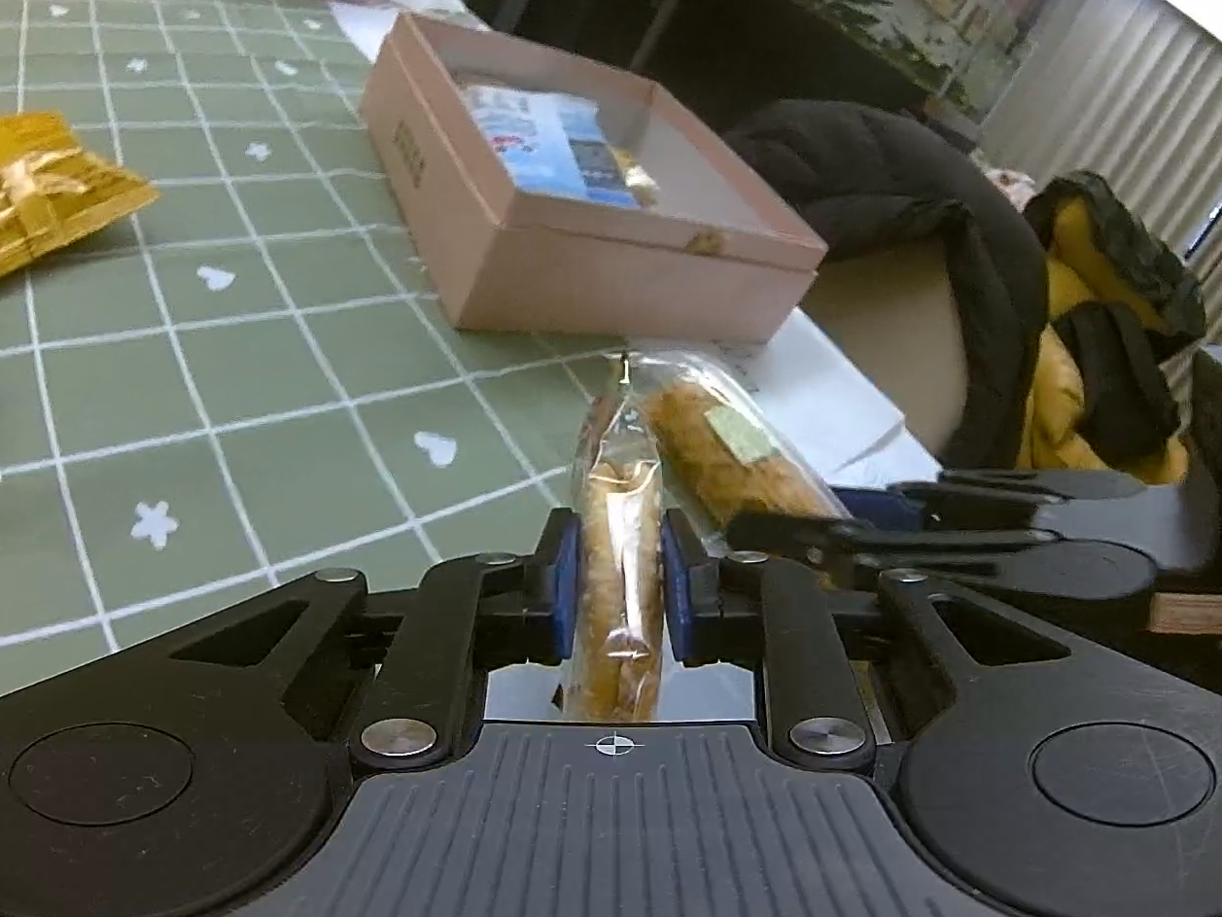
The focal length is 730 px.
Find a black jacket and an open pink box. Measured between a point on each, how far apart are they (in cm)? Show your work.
Black jacket: at (951, 214), depth: about 66.0 cm
Open pink box: at (611, 253), depth: about 30.1 cm
Difference in the image plane: about 35.0 cm
Depth difference = 66.0 - 30.1 = 35.9 cm
Total distance = sqrt(difference in the image plane^2 + depth difference^2) = sqrt(35.0^2 + 35.9^2) = 50.1 cm
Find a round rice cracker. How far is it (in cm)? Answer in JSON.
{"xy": [611, 486], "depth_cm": 14.7}
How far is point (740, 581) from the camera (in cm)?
10.5
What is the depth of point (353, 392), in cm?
23.9
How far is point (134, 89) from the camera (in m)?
0.308
